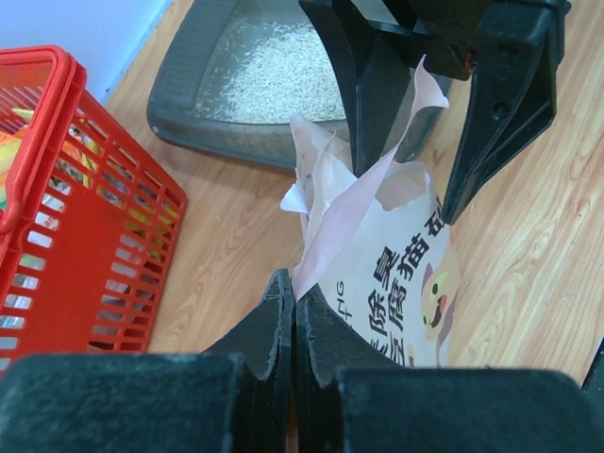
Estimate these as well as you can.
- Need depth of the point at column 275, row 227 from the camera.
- It's roughly 19.0 inches from the lens.
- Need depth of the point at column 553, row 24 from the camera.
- It's roughly 5.6 inches from the lens.
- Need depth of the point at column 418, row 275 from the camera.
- It's roughly 10.0 inches from the lens.
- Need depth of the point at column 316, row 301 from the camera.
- It's roughly 4.5 inches from the lens.
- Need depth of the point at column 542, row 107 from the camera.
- It's roughly 8.0 inches from the lens.
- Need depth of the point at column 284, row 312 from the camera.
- It's roughly 4.1 inches from the lens.
